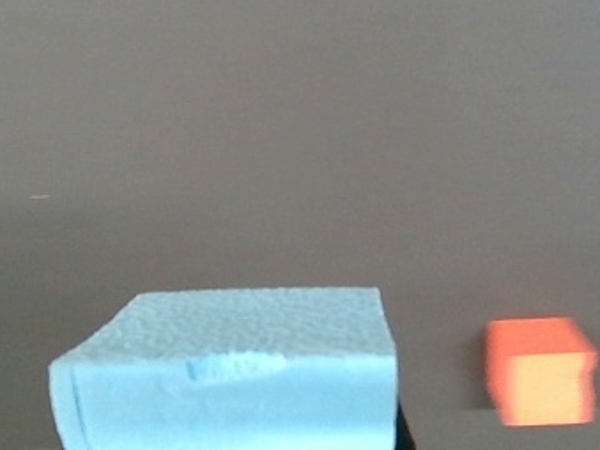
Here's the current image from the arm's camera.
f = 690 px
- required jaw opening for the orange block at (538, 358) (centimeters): 8.5
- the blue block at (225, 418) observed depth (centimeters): 12.2
